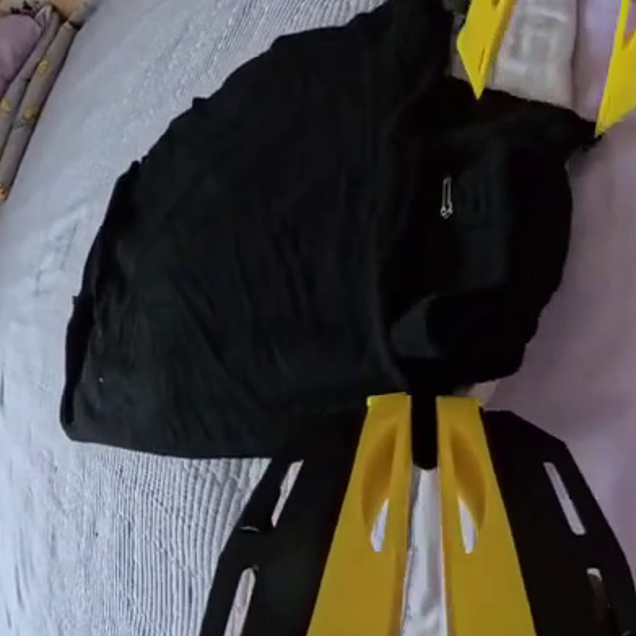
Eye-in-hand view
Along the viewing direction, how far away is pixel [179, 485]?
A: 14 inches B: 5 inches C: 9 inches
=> A: 14 inches
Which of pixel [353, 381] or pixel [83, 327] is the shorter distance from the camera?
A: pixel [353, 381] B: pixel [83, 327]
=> A: pixel [353, 381]
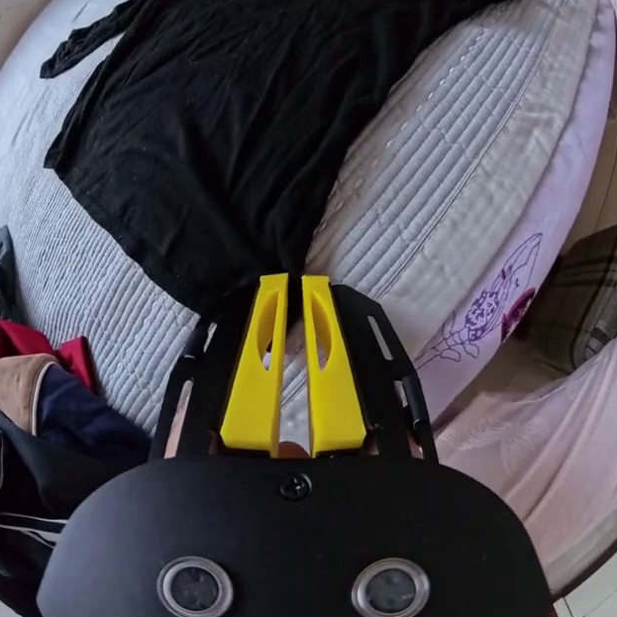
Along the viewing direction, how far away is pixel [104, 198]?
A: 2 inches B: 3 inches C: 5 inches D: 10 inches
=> D: 10 inches
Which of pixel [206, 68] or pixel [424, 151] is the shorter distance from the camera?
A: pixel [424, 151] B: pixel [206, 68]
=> A: pixel [424, 151]
